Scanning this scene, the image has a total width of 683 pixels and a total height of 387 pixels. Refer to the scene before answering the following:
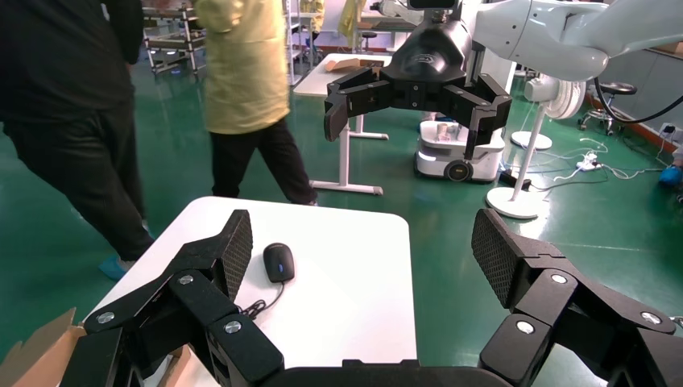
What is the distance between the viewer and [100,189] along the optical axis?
1.192 metres

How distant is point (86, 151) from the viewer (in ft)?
3.604

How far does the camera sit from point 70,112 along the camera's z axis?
1010mm

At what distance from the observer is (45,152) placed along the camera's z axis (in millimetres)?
1046

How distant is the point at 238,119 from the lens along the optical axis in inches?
50.92
